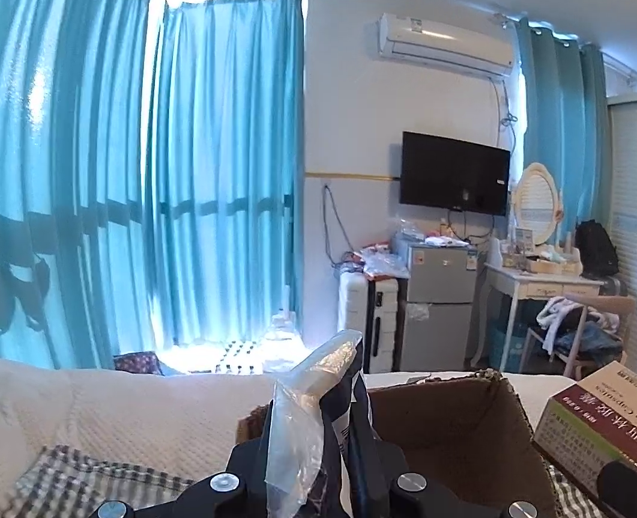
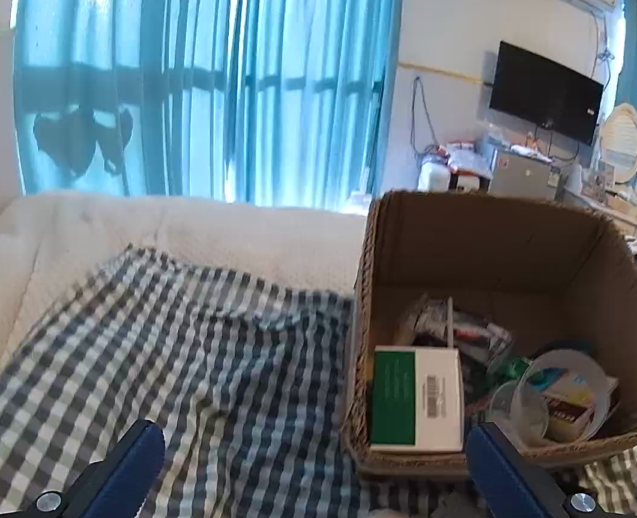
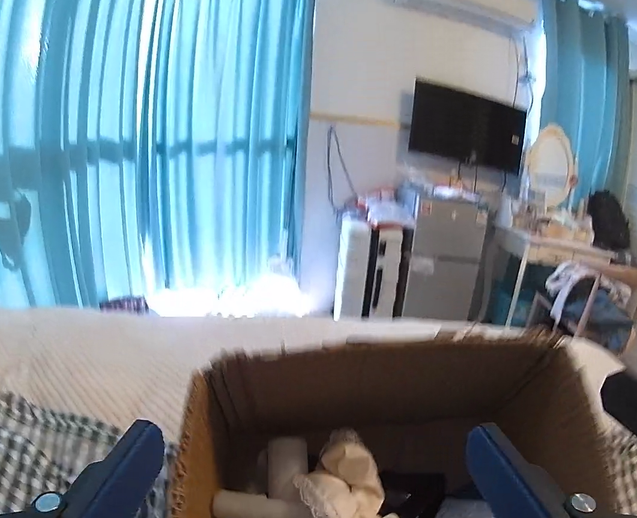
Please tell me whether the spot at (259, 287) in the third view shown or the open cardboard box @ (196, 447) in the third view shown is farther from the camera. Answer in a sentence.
For the spot at (259, 287) in the third view shown versus the open cardboard box @ (196, 447) in the third view shown, the deeper object is the spot at (259, 287) in the third view shown.
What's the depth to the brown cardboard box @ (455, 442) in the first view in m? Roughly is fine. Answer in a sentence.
The z-distance from the camera to the brown cardboard box @ (455, 442) in the first view is 0.4m.
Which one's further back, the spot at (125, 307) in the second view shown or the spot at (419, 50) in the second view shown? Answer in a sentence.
Of the spot at (125, 307) in the second view shown and the spot at (419, 50) in the second view shown, the camera is farther from the spot at (419, 50) in the second view shown.
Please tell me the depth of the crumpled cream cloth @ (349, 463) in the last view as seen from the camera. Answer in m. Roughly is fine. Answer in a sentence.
The crumpled cream cloth @ (349, 463) in the last view lies at roughly 0.2m from the camera.
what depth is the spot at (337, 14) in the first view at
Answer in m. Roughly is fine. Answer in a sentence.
The spot at (337, 14) in the first view is at a depth of 2.0m.
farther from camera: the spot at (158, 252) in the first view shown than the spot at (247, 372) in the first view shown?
Yep.
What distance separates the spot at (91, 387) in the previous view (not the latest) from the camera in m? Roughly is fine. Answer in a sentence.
From where the picture was taken, the spot at (91, 387) in the previous view (not the latest) is about 0.2m away.
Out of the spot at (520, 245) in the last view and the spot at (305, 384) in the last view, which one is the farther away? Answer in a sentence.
Of the pair the spot at (520, 245) in the last view and the spot at (305, 384) in the last view, the one farther out is the spot at (520, 245) in the last view.
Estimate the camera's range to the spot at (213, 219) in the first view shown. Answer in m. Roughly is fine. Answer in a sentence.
The camera's distance to the spot at (213, 219) in the first view shown comes out to 2.2m.
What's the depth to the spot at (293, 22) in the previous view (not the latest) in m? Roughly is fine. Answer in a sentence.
In camera coordinates, the spot at (293, 22) in the previous view (not the latest) has a depth of 1.9m.
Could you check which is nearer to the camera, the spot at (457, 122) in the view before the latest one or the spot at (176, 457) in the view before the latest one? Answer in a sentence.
Of the two, the spot at (457, 122) in the view before the latest one and the spot at (176, 457) in the view before the latest one, the one nearest the camera is the spot at (176, 457) in the view before the latest one.
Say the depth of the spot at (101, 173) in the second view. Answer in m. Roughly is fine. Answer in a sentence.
Measured from the camera, the spot at (101, 173) in the second view is 1.0m away.
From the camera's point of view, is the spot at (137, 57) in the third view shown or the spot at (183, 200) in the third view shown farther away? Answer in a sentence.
Between the spot at (183, 200) in the third view shown and the spot at (137, 57) in the third view shown, the greater distance from the camera belongs to the spot at (183, 200) in the third view shown.
